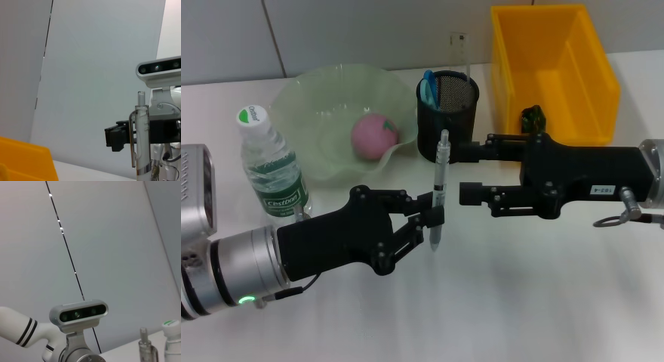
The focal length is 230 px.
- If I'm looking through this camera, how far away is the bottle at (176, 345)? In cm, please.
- 38 cm
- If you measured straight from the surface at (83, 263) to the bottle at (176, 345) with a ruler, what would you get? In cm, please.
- 52 cm
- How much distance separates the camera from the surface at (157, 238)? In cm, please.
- 86 cm
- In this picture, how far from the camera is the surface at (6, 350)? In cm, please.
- 80 cm
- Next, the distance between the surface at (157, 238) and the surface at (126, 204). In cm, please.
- 17 cm
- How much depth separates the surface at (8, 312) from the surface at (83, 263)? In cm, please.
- 37 cm
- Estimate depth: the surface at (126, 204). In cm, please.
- 85 cm
